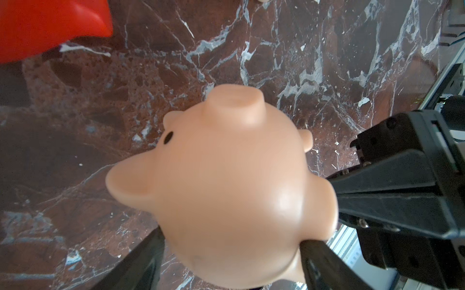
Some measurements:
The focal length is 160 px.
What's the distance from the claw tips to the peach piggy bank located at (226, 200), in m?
The fingertips are 0.04 m from the peach piggy bank located at (226, 200).

